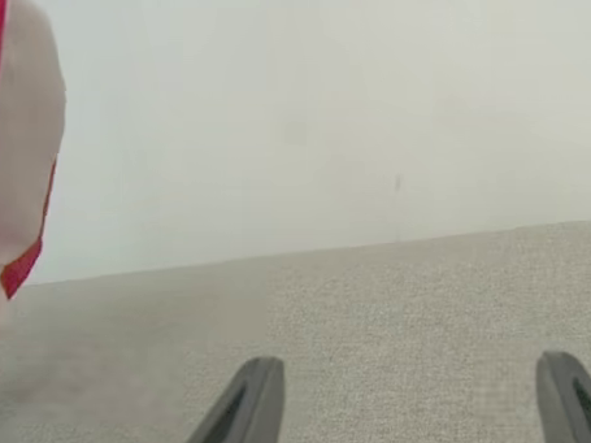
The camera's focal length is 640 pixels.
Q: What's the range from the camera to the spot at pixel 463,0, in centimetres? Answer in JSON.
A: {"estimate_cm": 56.5}
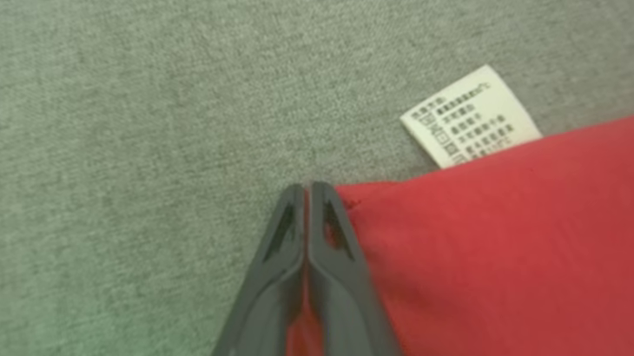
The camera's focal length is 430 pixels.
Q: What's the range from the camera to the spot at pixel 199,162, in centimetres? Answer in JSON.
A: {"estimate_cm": 9.4}
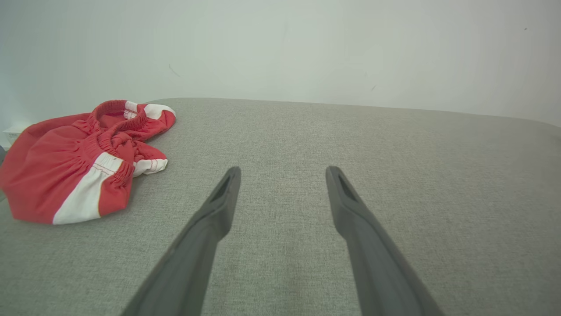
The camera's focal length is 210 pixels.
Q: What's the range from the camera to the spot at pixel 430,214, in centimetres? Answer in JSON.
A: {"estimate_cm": 21.0}
